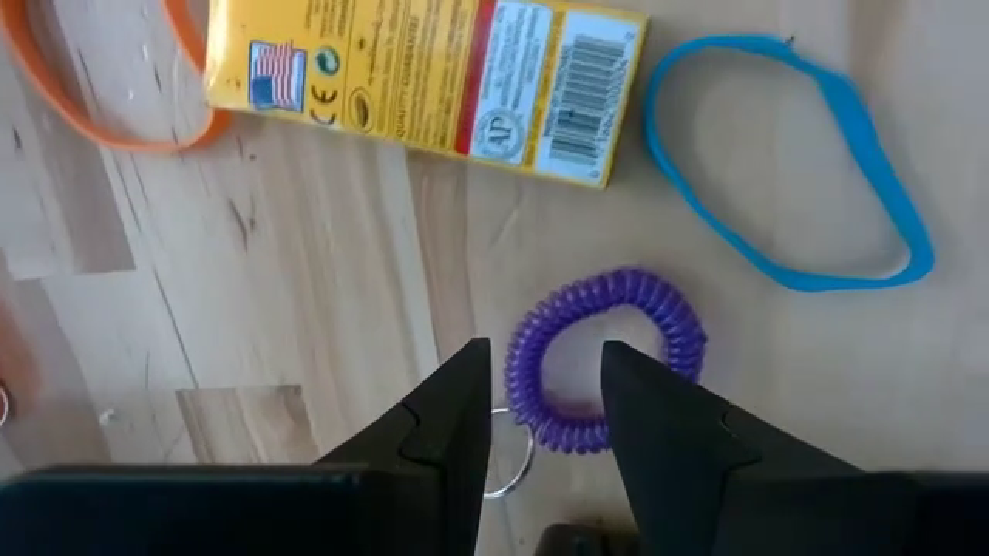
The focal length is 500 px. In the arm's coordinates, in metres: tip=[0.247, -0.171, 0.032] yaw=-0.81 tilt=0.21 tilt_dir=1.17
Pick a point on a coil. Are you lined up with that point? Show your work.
Coil: pixel (535, 386)
Spot straight below the gripper: (543, 344)
Gap right in the picture ~ -0.002 m
Gap up in the picture ~ -0.012 m
Picture right, in the arm's axes = (cos(yaw), sin(yaw)) = (cos(-0.81), sin(-0.81)) = (0.689, -0.724)
Picture up, in the arm's axes = (-sin(yaw), cos(yaw)) = (0.724, 0.689)
Move = gap right * picture right + gap up * picture up = -0.002 * (0.689, -0.724) + (-0.012) * (0.724, 0.689) = (-0.010, -0.007) m
Goal = tip + move = (0.247, -0.171) + (-0.010, -0.007) = (0.237, -0.178) m
Length of the move = sqrt((-0.010)**2 + (-0.007)**2) = 0.012 m
Lined up (within 0.02 m)? 0.012 < 0.02, so yes
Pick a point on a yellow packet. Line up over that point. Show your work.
Yellow packet: pixel (435, 70)
Spot straight below the gripper: (543, 344)
Gap right in the picture ~ -0.024 m
Gap up in the picture ~ 0.065 m
Picture right, in the arm's axes = (cos(yaw), sin(yaw)) = (cos(-0.81), sin(-0.81)) = (0.689, -0.724)
Picture up, in the arm's axes = (-sin(yaw), cos(yaw)) = (0.724, 0.689)
Move = gap right * picture right + gap up * picture up = -0.024 * (0.689, -0.724) + 0.065 * (0.724, 0.689) = (0.031, 0.062) m
Goal = tip + move = (0.247, -0.171) + (0.031, 0.062) = (0.278, -0.109) m
Length of the move = sqrt(0.031**2 + 0.062**2) = 0.069 m
Lined up already (within 0.02 m)? 0.069 >= 0.02, so no
